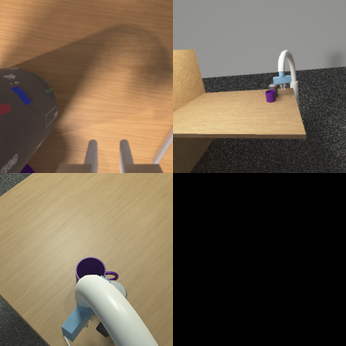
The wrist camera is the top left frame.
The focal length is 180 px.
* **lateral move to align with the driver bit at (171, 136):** right by 6.2 cm
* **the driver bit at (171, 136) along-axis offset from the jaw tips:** 5.5 cm
